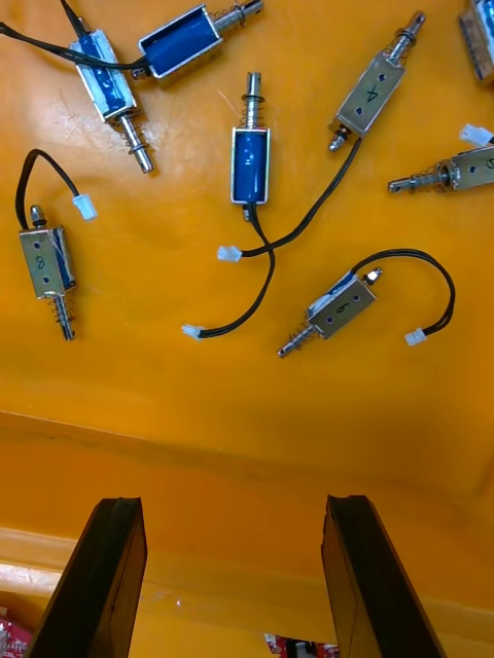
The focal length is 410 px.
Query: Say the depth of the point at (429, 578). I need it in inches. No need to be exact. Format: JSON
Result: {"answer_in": 7}
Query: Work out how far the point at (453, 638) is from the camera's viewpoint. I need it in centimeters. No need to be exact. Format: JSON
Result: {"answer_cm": 16}
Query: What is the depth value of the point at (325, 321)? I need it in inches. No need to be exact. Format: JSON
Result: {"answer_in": 7}
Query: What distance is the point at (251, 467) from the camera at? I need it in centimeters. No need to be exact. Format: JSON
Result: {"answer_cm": 21}
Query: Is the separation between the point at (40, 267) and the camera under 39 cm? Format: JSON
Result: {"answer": true}
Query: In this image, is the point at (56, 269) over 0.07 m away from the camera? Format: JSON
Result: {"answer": true}
